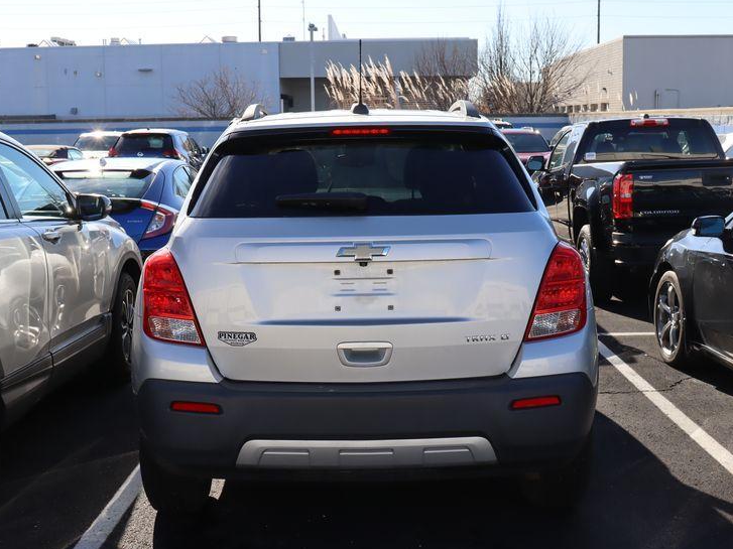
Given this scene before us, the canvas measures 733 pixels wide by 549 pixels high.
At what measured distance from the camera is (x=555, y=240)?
379 centimetres

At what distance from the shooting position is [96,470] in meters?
4.98

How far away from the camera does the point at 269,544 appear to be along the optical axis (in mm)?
4044

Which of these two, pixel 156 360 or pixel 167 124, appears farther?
pixel 167 124

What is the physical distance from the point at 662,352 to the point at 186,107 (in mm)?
52508

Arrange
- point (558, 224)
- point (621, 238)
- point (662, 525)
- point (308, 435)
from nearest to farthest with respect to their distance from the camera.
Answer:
point (308, 435)
point (662, 525)
point (621, 238)
point (558, 224)

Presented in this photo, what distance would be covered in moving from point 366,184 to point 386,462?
1340mm

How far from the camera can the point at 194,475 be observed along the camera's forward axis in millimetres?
3725

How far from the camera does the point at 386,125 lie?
4.01 m

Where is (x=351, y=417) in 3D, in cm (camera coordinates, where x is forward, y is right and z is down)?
(354, -6, 54)

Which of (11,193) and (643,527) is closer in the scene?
(643,527)

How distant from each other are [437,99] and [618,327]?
35.6 metres

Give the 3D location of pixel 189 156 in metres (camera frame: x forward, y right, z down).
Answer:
(18.29, -3.46, -2.30)

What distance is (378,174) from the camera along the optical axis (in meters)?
4.25

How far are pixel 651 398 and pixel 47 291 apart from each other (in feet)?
12.9

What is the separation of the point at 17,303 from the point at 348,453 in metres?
2.21

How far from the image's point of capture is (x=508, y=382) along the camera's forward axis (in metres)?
3.61

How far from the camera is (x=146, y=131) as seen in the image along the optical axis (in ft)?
58.5

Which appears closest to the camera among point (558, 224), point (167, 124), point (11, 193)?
point (11, 193)

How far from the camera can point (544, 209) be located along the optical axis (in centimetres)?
410

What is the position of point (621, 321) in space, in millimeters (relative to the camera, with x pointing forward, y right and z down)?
(9061, 2446, 455)

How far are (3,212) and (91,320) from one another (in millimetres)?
1178

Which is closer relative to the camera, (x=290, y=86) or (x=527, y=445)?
(x=527, y=445)
